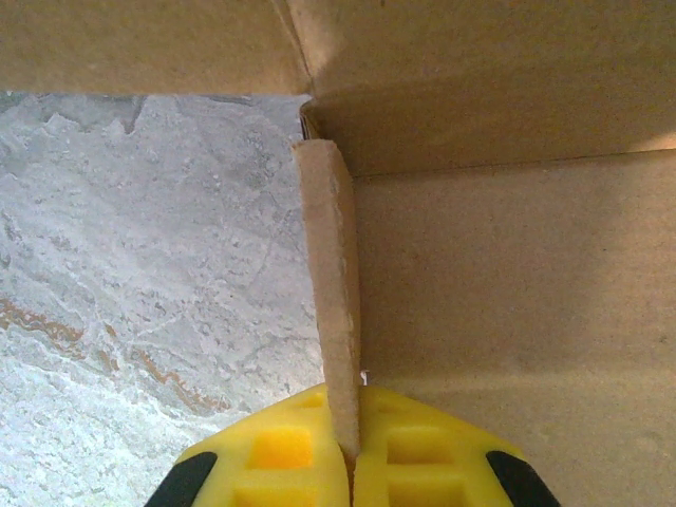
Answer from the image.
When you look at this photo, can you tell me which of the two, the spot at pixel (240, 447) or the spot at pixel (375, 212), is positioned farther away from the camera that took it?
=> spot at pixel (375, 212)
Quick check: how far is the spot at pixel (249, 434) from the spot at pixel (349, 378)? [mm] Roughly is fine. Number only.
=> 21
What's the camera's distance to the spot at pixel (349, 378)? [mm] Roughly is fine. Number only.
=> 62
